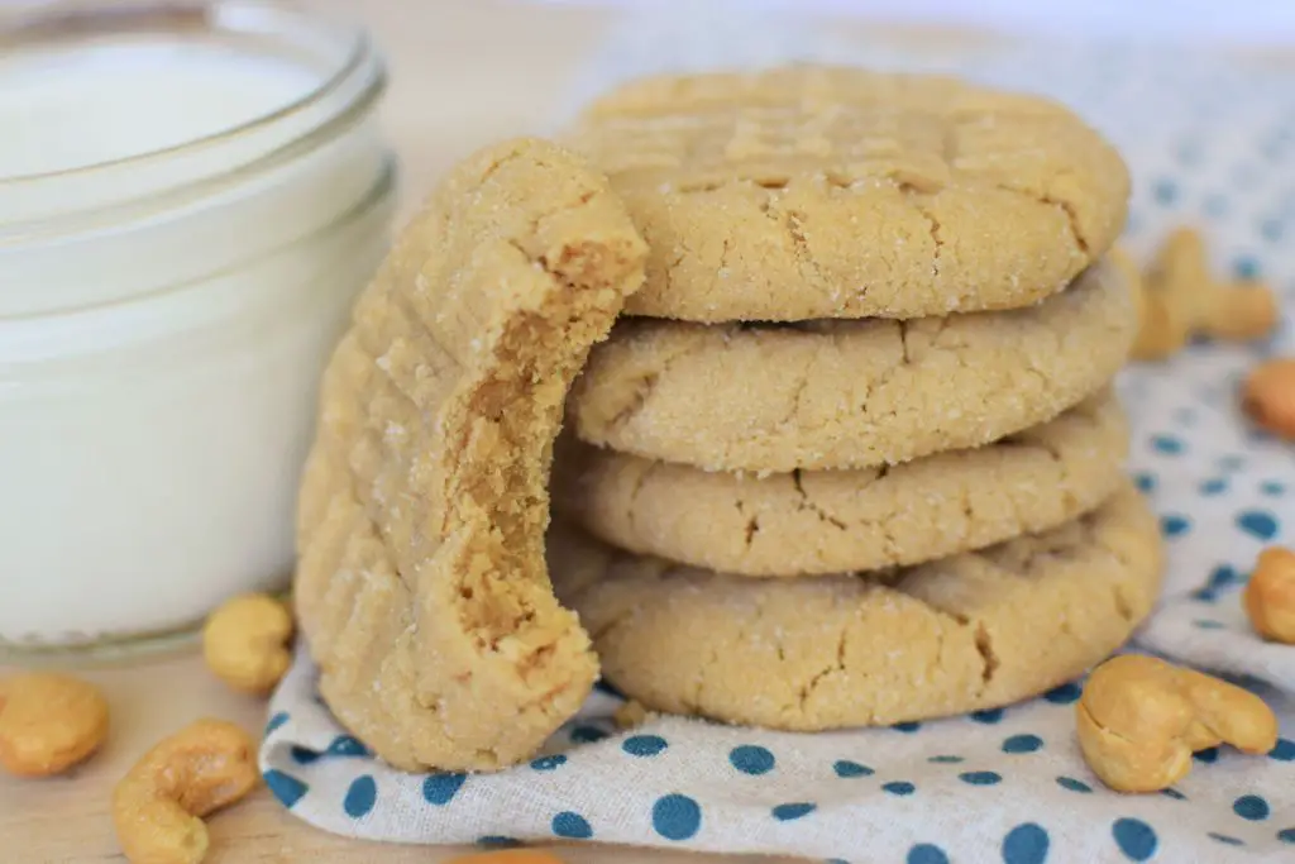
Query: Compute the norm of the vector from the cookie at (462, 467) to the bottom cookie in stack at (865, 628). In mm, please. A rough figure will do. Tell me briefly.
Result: Roughly 53 millimeters.
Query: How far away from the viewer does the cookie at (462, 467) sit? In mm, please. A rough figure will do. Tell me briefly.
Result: I'd say 223 millimeters.
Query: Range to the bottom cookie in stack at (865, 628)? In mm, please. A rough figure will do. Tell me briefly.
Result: Roughly 241 millimeters.
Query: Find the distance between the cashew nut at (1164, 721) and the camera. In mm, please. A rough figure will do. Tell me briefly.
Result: Around 224 millimeters.
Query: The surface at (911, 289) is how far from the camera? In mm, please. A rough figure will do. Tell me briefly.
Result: The camera is 226 millimeters from the surface at (911, 289).
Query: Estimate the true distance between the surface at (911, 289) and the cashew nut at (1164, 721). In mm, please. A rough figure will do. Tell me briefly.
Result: I'd say 56 millimeters.
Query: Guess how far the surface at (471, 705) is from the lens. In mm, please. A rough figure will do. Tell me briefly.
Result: Close to 222 millimeters.
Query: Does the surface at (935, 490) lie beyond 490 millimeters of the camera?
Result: no
